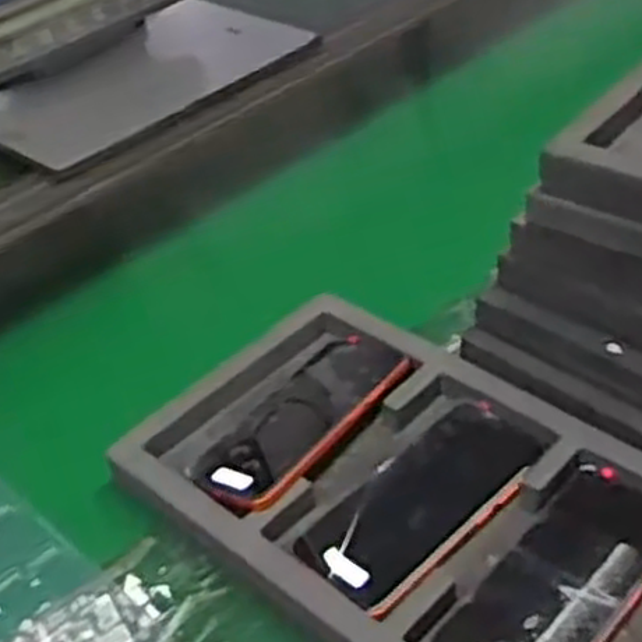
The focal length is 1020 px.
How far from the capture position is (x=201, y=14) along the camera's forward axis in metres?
1.37

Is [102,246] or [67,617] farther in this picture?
[102,246]

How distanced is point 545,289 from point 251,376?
22.7 cm

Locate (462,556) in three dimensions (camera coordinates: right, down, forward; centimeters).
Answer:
(8.8, 14.6, 63.0)

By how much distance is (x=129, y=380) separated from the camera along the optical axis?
1521 mm

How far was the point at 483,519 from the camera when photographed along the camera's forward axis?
63.9 cm

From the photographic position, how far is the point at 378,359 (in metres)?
0.75

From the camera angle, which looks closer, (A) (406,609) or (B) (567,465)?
(A) (406,609)

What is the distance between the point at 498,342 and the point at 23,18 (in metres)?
0.78

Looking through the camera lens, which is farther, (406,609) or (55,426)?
(55,426)

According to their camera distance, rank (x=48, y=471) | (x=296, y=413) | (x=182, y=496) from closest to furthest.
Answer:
(x=182, y=496)
(x=296, y=413)
(x=48, y=471)

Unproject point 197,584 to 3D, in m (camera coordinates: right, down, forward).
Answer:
(-0.079, 0.167, 0.652)

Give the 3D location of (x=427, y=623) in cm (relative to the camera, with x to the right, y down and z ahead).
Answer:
(6.1, 17.2, 58.0)

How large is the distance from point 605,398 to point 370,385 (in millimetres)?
164

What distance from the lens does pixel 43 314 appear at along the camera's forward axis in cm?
147.1

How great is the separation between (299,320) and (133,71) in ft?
2.12

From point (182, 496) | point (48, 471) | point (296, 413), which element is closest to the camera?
point (182, 496)

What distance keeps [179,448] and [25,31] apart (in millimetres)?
752

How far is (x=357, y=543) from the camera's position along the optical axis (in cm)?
63.4

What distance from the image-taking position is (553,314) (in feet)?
2.33

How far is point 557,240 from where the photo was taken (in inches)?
27.35

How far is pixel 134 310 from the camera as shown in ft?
5.00

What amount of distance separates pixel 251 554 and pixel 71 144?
2.191 ft
